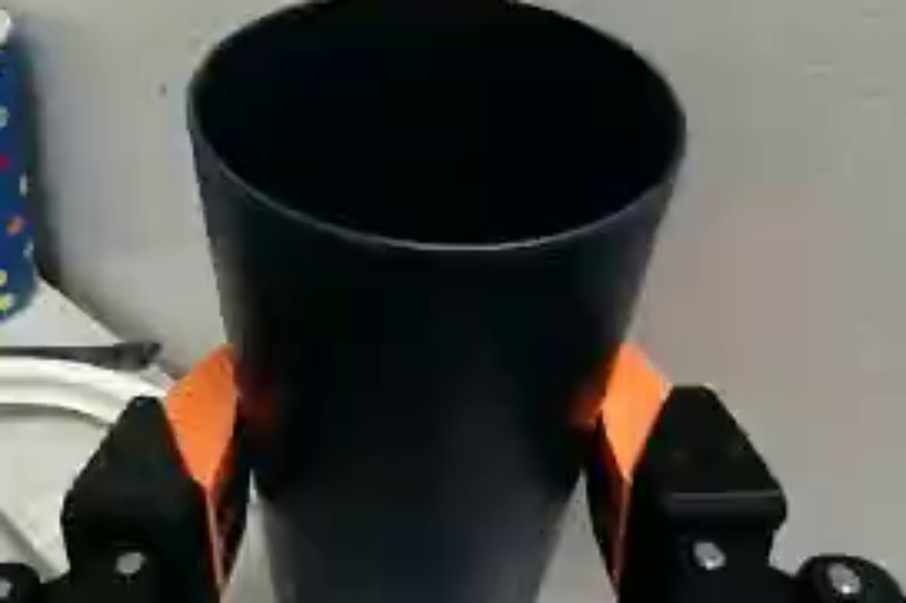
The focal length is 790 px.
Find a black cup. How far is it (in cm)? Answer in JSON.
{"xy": [434, 168], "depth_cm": 17.8}
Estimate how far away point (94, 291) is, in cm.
40.7
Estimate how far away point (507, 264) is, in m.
0.102
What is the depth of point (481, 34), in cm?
16.5
